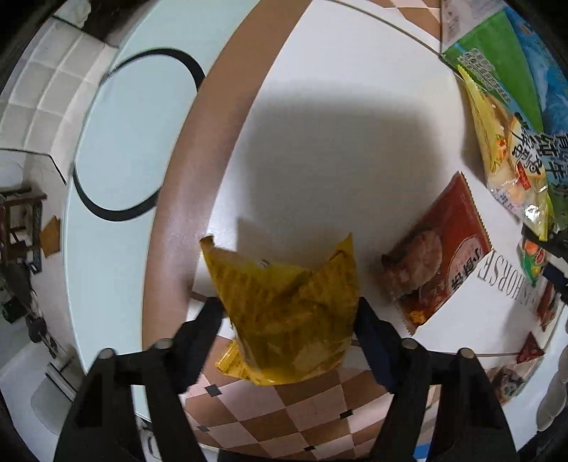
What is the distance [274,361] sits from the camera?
3.36 inches

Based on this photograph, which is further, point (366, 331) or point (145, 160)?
point (145, 160)

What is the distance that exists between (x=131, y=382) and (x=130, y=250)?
0.140 meters

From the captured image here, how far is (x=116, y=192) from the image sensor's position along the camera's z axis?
153mm

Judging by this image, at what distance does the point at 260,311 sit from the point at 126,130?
19.7 centimetres

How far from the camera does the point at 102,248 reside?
0.161 metres

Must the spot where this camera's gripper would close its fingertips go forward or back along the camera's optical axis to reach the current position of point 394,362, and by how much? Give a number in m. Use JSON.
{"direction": "back", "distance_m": 0.066}

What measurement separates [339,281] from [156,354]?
0.274 ft

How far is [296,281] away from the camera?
0.101 meters

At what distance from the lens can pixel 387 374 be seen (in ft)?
0.212

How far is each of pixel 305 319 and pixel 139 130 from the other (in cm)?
19.9

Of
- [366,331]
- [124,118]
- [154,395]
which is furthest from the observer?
[124,118]

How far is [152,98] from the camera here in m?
0.137

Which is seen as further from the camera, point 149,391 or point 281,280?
point 281,280

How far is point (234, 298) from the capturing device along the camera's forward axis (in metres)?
0.092

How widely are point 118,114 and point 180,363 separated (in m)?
0.220

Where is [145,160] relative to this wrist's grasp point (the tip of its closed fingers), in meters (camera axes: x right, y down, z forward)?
(-0.121, -0.105, 0.019)

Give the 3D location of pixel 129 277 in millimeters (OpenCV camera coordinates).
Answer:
(-148, 34, 167)

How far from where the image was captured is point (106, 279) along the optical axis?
0.165 metres

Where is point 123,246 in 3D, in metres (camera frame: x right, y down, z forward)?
(-0.150, 0.005, 0.162)

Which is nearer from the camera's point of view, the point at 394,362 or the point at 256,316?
the point at 394,362

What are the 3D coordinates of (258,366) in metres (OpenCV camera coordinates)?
(-0.012, 0.055, 0.085)

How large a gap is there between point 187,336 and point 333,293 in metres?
0.067

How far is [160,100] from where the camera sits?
13.9 cm

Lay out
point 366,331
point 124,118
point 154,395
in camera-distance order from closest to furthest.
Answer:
point 154,395 → point 366,331 → point 124,118

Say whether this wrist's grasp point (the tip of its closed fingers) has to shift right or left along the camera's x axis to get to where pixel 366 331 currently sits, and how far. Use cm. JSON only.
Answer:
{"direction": "right", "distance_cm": 3.7}

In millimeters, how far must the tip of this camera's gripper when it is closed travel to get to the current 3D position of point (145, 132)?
179
